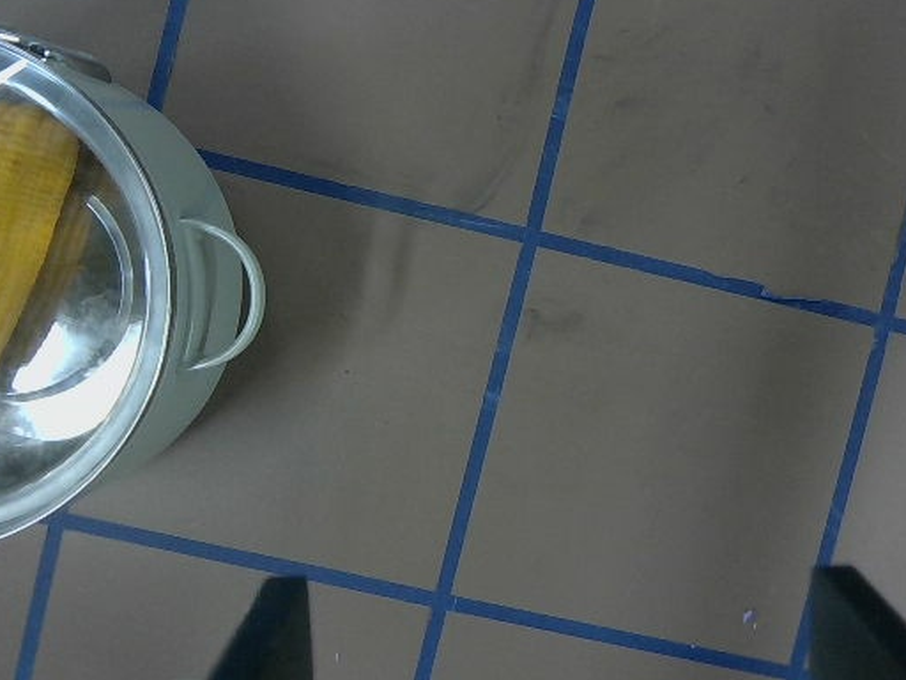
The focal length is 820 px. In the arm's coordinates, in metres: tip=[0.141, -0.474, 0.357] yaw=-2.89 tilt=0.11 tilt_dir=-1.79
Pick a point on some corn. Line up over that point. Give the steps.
Corn: at (15, 177)
Where the gripper would land: (485, 382)
Error right in the picture ≈ -0.236 m
Error up in the picture ≈ 0.118 m
Picture right, in the arm's axes = (cos(yaw), sin(yaw)) = (cos(-2.89), sin(-2.89)) = (-0.969, -0.249)
Picture up, in the arm's axes = (-sin(yaw), cos(yaw)) = (0.249, -0.969)
Move = error right × picture right + error up × picture up = -0.236 × (-0.969, -0.249) + 0.118 × (0.249, -0.969) = (0.258, -0.056) m
Goal = tip + move = (0.141, -0.474) + (0.258, -0.056) = (0.399, -0.530) m
Length of the move = √(0.258² + (-0.056)²) = 0.264 m
Lined up to begin with (within 0.02 m)? 0.264 ≥ 0.02, so no
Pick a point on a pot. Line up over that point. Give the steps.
Pot: at (89, 268)
Where the gripper would land: (485, 382)
Error right in the picture ≈ -0.212 m
Error up in the picture ≈ 0.074 m
Picture right, in the arm's axes = (cos(yaw), sin(yaw)) = (cos(-2.89), sin(-2.89)) = (-0.969, -0.249)
Picture up, in the arm's axes = (-sin(yaw), cos(yaw)) = (0.249, -0.969)
Move = error right × picture right + error up × picture up = -0.212 × (-0.969, -0.249) + 0.074 × (0.249, -0.969) = (0.224, -0.019) m
Goal = tip + move = (0.141, -0.474) + (0.224, -0.019) = (0.365, -0.493) m
Length of the move = √(0.224² + (-0.019)²) = 0.225 m
Lined up to begin with (within 0.02 m)? 0.225 ≥ 0.02, so no
